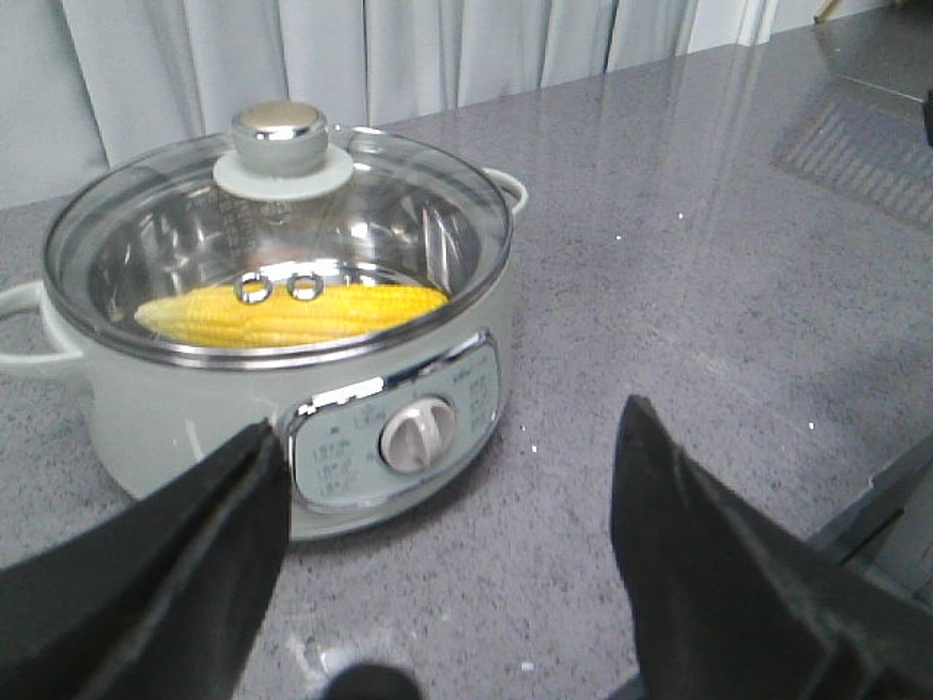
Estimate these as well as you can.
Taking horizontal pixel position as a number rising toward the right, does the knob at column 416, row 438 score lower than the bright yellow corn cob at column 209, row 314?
no
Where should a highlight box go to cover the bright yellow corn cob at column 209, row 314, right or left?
left
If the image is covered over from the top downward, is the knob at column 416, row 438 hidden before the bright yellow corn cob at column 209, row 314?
no
